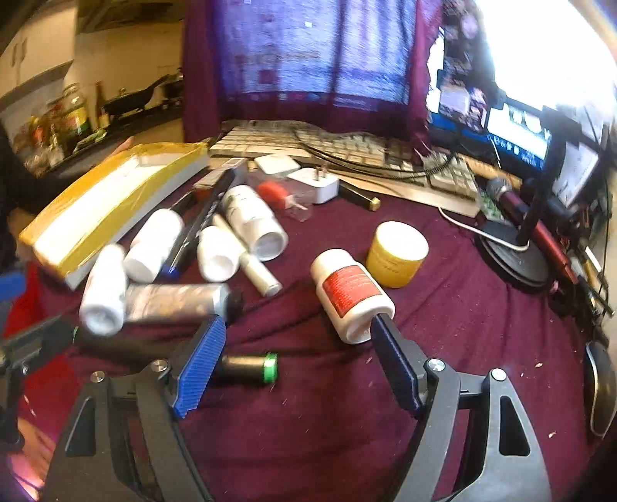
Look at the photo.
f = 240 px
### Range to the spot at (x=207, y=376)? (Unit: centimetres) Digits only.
8.2

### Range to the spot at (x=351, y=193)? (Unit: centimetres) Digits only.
25.2

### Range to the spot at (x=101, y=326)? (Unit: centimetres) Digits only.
10.5

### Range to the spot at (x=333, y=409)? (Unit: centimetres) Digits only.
9.9

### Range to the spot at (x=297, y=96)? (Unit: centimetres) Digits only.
32.4

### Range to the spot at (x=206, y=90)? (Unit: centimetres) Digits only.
32.7

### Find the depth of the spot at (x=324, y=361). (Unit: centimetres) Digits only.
12.1

